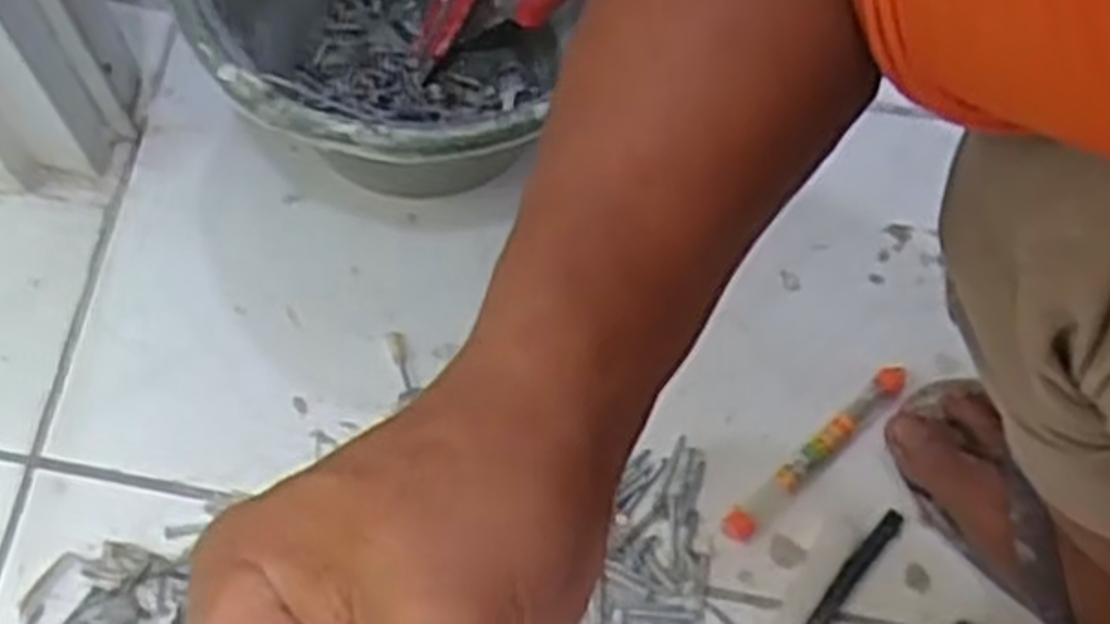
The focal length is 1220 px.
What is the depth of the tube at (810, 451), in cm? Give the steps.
Edge pixels: (727, 537), (905, 367)
True size ≈ 13.2 cm
Size in the image = √((905 − 727)² + (537 − 367)²) = 246 px
Depth = focal length × true size ÷ size in the image = 1220 × 13.2 ÷ 246 = 65.5 cm
